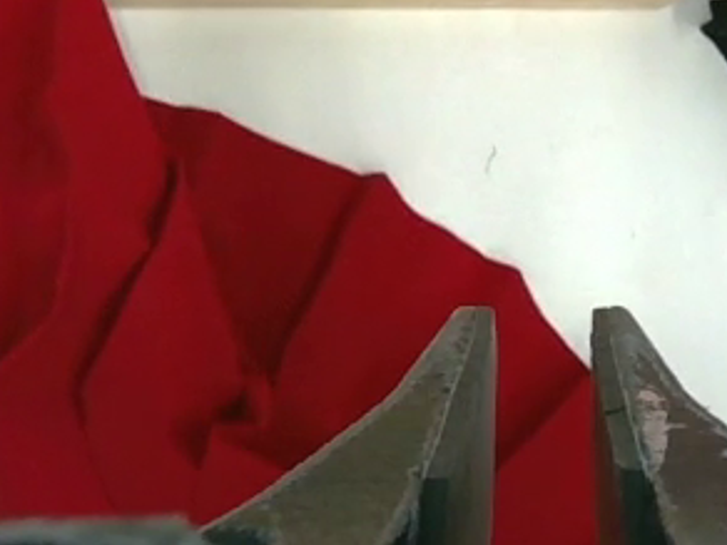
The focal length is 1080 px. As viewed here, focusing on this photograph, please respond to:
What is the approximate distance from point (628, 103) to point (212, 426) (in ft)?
1.089

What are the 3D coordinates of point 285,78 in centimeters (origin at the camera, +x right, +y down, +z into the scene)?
(-4.0, -10.5, 59.0)

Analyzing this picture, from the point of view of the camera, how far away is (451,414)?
105 millimetres

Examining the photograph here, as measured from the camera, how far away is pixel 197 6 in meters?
0.574

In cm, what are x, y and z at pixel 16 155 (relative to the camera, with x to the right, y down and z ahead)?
(-13.6, -4.8, 46.0)

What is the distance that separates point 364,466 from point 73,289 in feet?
1.244

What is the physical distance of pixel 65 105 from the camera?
47.0 cm

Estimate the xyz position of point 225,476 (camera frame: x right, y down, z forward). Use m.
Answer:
(-0.058, 0.089, 0.502)

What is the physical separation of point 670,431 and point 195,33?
1.686ft

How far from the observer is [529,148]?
63.6cm

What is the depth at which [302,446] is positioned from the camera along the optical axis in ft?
1.740

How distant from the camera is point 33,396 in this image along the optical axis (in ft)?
1.455

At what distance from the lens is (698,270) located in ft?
2.191

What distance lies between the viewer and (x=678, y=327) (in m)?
0.655

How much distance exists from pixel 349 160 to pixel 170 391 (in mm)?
172

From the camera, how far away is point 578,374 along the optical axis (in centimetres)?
61.7
